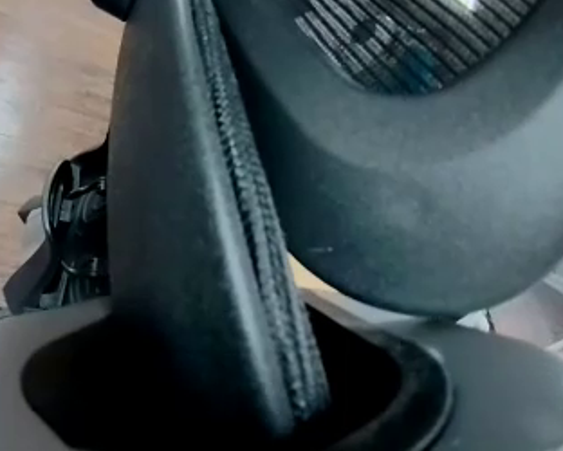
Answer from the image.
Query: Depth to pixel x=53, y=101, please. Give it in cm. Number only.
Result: 90.4
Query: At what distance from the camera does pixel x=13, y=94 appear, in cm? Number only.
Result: 73.6
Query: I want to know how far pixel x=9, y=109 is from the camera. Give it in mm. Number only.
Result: 724
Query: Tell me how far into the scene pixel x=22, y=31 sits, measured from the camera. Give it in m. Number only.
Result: 0.754
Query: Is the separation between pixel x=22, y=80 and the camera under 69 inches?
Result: yes
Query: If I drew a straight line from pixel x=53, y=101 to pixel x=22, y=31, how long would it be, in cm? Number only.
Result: 47.4
